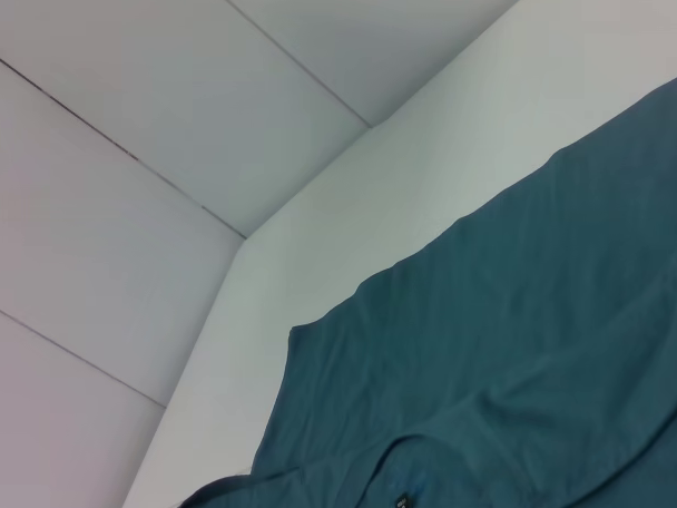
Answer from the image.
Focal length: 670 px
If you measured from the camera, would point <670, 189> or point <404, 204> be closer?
point <670, 189>

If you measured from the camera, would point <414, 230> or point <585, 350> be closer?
point <585, 350>

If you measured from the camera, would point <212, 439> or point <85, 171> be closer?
point <212, 439>

